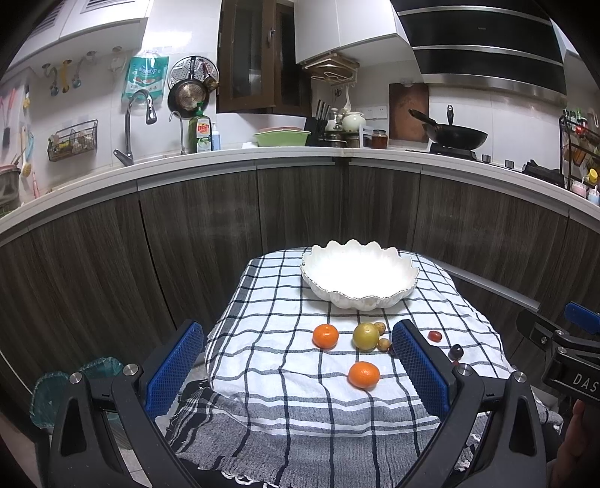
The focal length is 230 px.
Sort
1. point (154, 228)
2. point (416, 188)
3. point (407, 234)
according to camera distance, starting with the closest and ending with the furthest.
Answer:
point (154, 228) < point (416, 188) < point (407, 234)

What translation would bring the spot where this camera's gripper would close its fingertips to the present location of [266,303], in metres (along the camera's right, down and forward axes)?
(-0.067, 0.069, 0.366)

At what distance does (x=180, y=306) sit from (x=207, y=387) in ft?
1.650

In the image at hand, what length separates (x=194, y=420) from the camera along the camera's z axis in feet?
0.716

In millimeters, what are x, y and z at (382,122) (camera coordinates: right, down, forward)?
(552, -867, 1246)

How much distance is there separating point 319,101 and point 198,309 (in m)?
1.363

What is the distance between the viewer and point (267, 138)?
1.099 meters

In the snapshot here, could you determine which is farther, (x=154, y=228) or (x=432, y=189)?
(x=432, y=189)

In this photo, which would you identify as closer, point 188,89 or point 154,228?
point 154,228

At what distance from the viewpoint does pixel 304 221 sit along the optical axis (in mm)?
948

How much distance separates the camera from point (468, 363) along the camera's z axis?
0.939ft

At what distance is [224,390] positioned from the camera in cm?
28.3

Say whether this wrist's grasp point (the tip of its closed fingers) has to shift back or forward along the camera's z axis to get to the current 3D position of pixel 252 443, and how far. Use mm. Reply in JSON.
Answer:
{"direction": "forward", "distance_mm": 76}

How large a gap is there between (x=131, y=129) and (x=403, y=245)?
133.4 centimetres

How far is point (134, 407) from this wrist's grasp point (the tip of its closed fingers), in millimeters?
99

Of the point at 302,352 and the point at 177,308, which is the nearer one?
the point at 302,352

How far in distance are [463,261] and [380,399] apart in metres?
0.657

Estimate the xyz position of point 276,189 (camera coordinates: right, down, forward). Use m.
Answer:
(-0.078, -0.241, 0.812)

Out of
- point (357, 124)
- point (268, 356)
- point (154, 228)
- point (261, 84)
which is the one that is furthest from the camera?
point (357, 124)

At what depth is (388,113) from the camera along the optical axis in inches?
46.82

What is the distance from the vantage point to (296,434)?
232 millimetres

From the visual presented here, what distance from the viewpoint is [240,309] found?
1.558ft

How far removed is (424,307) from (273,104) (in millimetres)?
1205

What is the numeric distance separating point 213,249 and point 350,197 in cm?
64.0

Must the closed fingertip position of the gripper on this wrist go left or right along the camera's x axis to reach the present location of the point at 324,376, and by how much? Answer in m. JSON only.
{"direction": "right", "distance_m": 0.041}

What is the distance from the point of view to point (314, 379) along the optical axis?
317 millimetres

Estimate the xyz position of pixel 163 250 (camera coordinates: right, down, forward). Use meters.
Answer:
(-0.408, -0.015, 0.617)
